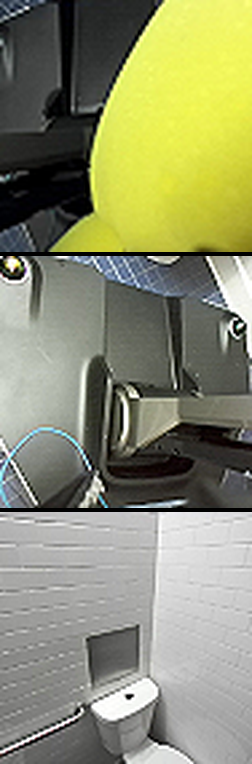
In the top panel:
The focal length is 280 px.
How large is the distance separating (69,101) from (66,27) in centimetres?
15.0

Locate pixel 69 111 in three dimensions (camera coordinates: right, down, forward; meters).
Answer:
(-0.108, -0.028, 0.533)

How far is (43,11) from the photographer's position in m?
0.554

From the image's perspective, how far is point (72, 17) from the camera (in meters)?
0.567

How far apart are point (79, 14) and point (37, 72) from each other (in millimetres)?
148

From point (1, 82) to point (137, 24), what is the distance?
31.7 centimetres

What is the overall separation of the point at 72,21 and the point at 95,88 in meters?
0.158

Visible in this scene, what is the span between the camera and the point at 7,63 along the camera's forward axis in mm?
589

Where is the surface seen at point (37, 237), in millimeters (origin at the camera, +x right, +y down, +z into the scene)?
(-170, 213, 538)

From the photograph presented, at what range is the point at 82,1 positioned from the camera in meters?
0.571

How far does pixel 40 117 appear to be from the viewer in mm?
541

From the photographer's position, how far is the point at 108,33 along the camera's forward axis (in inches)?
20.89

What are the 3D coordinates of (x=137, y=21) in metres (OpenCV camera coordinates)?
(0.020, -0.190, 0.506)

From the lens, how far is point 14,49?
0.583 m

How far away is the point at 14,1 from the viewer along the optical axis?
928 mm

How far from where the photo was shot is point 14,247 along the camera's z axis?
98.8 centimetres
